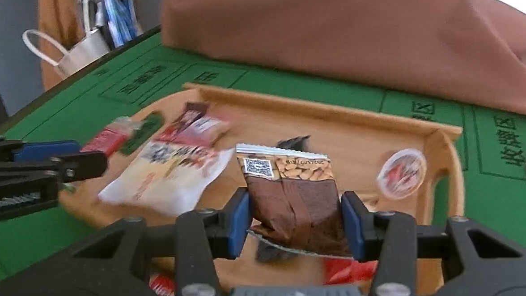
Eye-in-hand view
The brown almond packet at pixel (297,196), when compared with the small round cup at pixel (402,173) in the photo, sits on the left.
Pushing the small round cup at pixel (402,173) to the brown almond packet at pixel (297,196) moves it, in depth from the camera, closer
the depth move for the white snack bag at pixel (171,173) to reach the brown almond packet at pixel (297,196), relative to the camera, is closer
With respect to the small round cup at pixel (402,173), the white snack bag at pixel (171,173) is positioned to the left in the frame.
